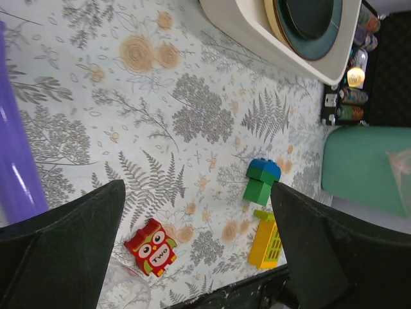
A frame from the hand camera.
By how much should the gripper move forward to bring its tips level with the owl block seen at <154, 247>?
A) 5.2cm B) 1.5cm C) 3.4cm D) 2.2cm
C
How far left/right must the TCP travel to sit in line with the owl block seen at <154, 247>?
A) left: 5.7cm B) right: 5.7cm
A
